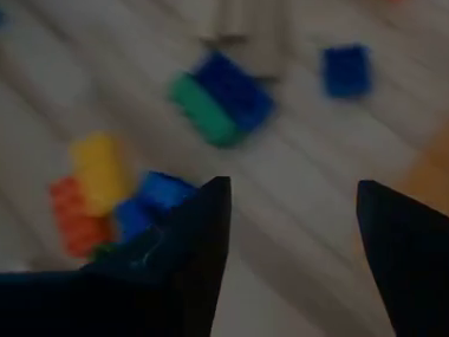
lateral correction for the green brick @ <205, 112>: left
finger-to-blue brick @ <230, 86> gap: 189 mm
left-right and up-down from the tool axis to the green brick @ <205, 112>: 53 mm to the left; 35 mm down
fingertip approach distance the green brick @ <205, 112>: 172 mm
